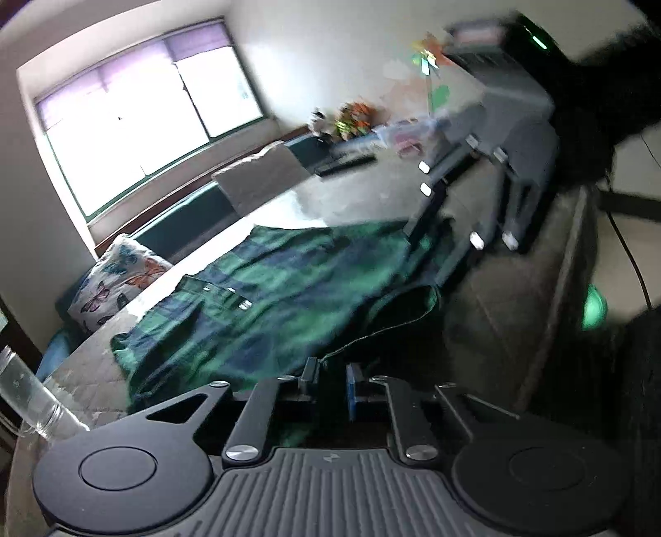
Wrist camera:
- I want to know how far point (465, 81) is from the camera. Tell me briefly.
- The camera is separated from point (465, 81) by 1288 mm.
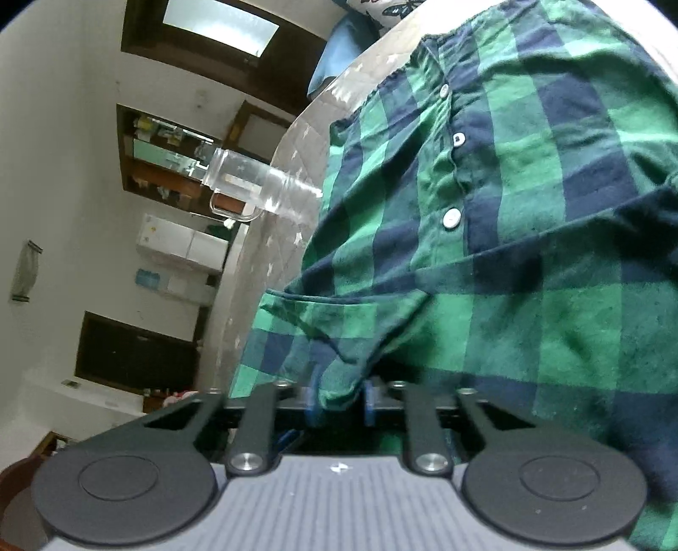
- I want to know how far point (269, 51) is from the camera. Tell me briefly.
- The camera is separated from point (269, 51) by 1955 mm.
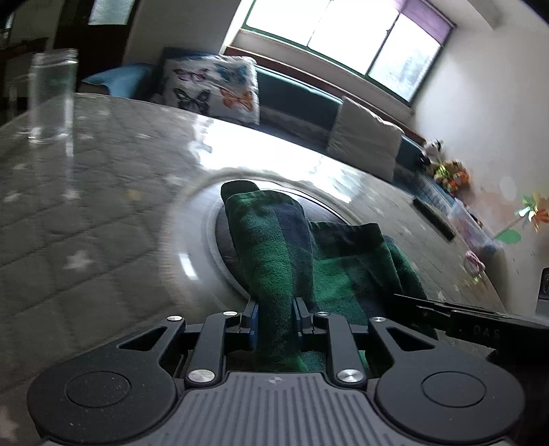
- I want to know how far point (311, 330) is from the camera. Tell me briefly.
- The camera is separated from point (311, 330) by 105 mm.
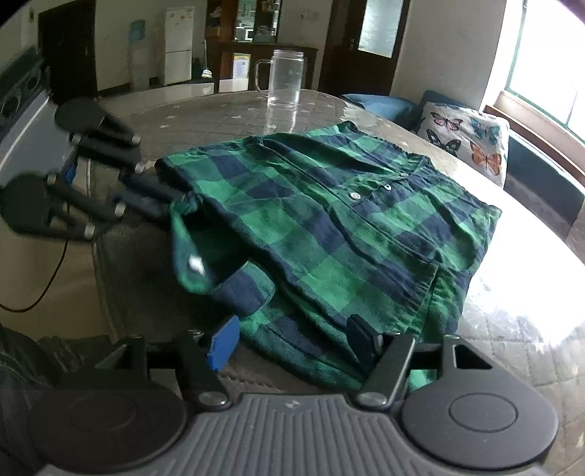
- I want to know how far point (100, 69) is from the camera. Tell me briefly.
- The camera is separated from point (100, 69) by 2871 mm.
